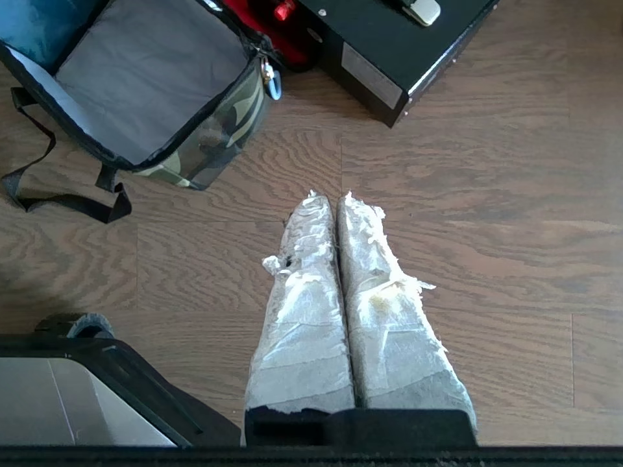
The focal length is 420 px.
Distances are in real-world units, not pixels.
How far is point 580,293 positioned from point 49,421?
2.088 ft

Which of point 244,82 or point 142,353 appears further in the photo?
point 142,353

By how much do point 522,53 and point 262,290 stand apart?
0.493 m

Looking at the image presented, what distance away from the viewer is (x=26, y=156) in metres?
0.606

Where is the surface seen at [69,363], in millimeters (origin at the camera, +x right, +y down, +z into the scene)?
(-203, 109, 339)

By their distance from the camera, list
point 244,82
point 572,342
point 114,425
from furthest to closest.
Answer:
point 572,342
point 244,82
point 114,425

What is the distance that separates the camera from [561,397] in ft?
1.865

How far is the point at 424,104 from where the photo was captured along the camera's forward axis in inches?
23.33

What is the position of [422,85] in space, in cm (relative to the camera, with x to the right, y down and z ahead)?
(12.8, -17.0, 48.7)

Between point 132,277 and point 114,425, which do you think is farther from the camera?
point 132,277

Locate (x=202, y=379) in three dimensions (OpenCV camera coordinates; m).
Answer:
(-0.155, 0.206, 0.582)

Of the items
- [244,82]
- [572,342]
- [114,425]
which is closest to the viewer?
[114,425]

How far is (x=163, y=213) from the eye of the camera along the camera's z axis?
59.6 cm

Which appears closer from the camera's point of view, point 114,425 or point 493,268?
point 114,425

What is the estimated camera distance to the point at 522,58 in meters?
0.590

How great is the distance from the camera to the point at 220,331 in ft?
1.917

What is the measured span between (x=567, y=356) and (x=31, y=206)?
0.780 meters

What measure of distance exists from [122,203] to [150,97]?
16.8 centimetres

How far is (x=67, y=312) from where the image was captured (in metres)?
0.594

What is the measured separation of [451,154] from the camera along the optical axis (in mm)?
587

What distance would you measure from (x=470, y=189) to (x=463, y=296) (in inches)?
5.81

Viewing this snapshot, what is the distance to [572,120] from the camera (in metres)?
0.584

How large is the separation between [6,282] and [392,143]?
60.0cm
